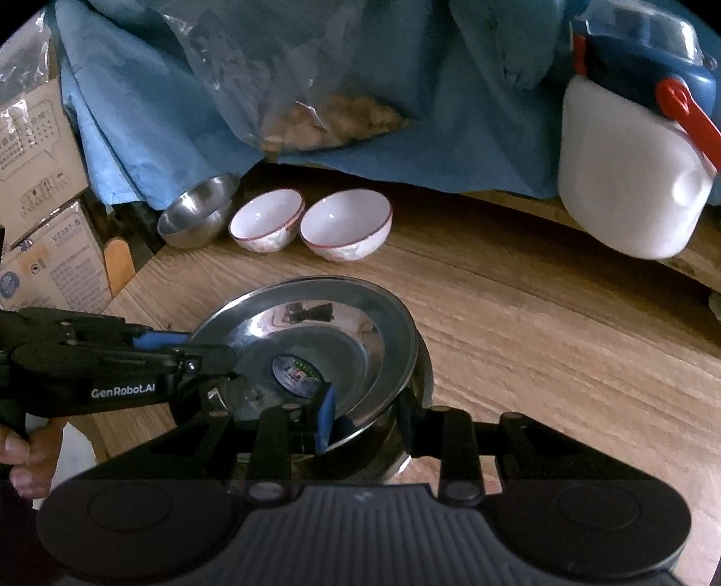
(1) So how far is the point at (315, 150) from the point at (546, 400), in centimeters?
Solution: 30.5 centimeters
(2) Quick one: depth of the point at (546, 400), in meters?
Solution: 0.190 meters
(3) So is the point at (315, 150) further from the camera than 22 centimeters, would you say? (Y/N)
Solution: Y
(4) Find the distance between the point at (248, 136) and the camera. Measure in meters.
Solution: 0.316 meters
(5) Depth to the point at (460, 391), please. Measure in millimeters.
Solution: 211 millimeters
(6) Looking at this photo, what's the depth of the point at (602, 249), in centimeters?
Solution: 24.7 centimeters
